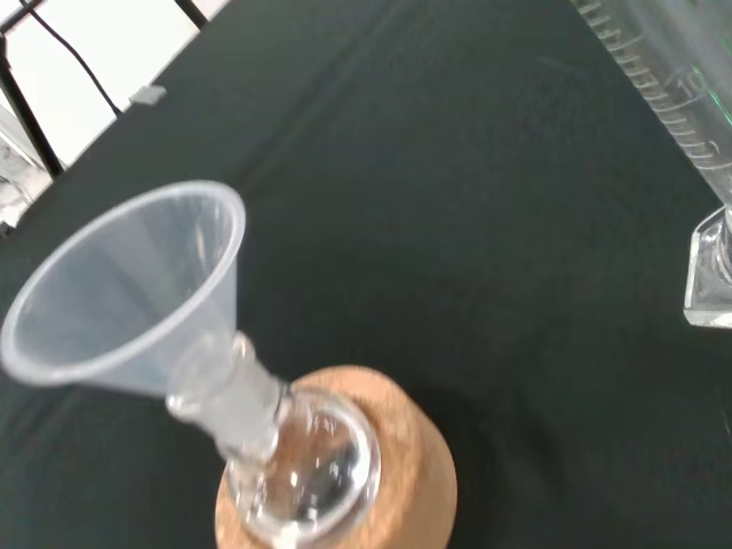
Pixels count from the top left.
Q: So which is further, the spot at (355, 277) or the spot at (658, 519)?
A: spot at (355, 277)
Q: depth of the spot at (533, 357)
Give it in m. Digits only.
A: 0.26
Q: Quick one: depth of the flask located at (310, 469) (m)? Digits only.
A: 0.22
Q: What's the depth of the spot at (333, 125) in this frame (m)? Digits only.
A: 0.43
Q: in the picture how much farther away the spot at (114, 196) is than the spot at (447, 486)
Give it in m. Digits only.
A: 0.29
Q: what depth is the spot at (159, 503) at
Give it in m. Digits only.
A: 0.30
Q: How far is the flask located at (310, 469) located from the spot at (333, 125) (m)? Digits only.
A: 0.26
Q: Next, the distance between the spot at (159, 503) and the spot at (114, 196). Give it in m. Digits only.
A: 0.28
